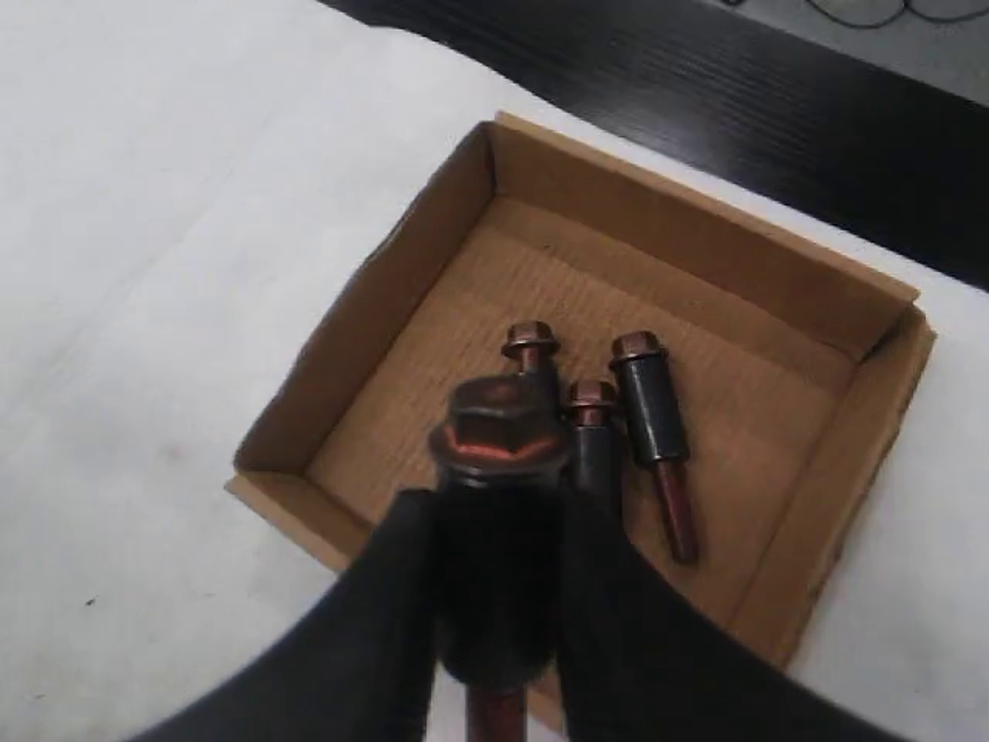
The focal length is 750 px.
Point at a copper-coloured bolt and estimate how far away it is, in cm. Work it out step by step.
Pixel: (640, 367)
Edge pixels: (632, 332), (685, 563)
Apparent size = √((685 - 632)² + (563 - 332)²) = 237 px
Actual size ≈ 7.7 cm
Distance from the camera = focal length × actual size / apparent size = 750 × 7.7 / 237 = 24.4 cm
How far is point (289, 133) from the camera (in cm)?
33.0
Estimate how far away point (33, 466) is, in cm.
28.5
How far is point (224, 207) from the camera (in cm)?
31.9
